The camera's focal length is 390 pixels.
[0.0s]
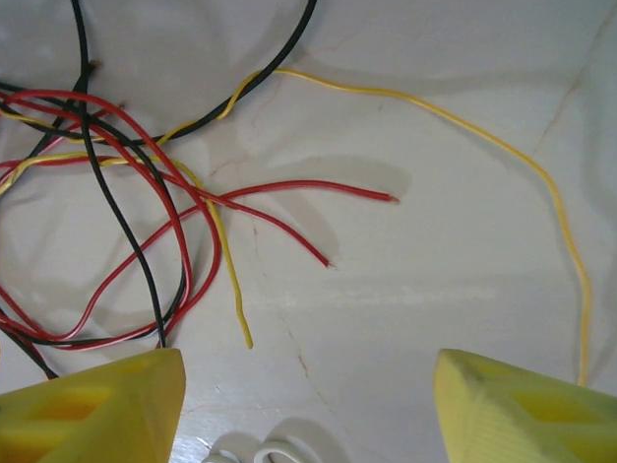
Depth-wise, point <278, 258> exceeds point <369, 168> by 25 mm.
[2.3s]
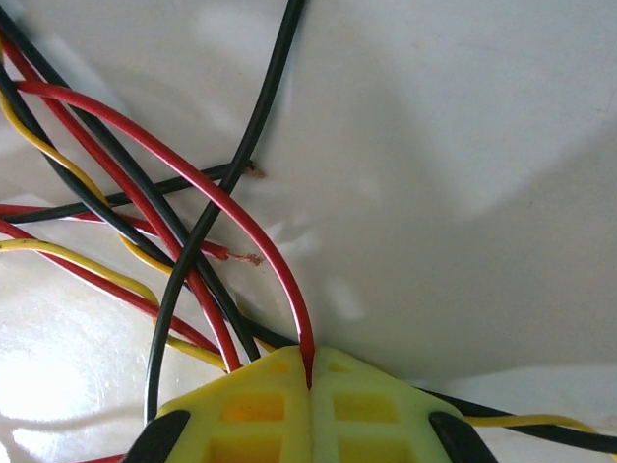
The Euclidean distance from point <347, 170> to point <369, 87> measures 18 mm.
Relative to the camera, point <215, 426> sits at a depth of 60 mm.
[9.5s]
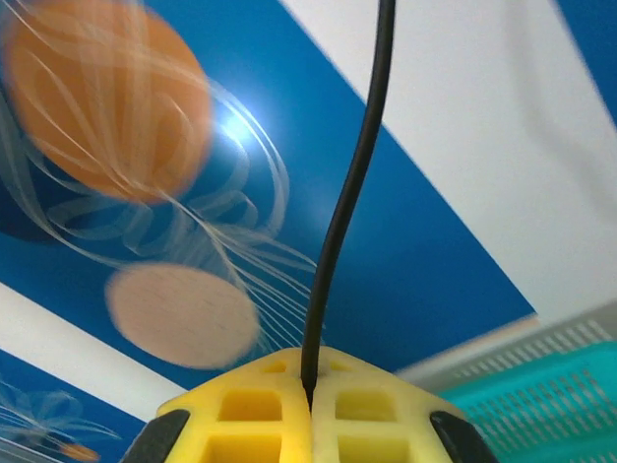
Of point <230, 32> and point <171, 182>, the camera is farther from point <171, 182>.
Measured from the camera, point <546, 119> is 278 mm away.
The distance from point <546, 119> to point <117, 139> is 327 mm.
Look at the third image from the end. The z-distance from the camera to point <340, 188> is 169 mm.
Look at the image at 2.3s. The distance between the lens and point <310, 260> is 93 mm.
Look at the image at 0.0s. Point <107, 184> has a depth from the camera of 204 mm.
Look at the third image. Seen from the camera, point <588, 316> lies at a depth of 393 mm.
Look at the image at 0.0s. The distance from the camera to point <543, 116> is 141 mm.
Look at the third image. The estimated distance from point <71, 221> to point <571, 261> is 465 mm.
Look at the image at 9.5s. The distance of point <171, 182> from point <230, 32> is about 133 mm.
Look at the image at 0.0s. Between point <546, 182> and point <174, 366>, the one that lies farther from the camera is point <546, 182>.
